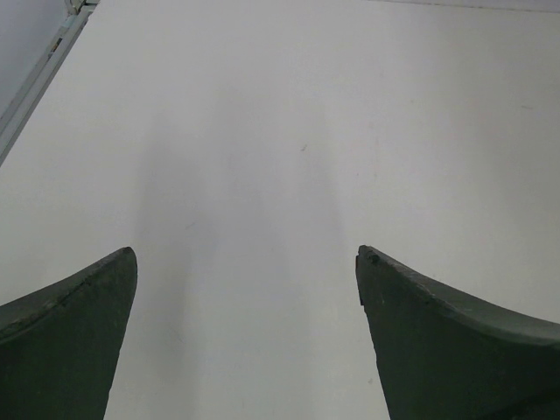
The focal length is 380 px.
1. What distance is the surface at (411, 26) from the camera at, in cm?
42.6
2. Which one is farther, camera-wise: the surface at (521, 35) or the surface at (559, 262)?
surface at (521, 35)
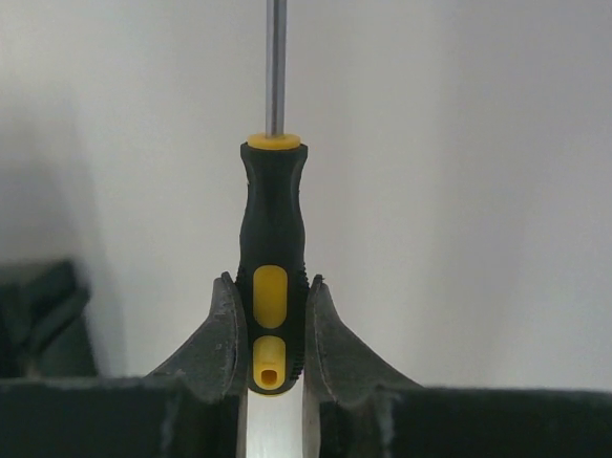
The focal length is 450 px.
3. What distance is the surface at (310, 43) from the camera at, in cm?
27.4
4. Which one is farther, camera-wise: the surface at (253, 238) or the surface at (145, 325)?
surface at (145, 325)
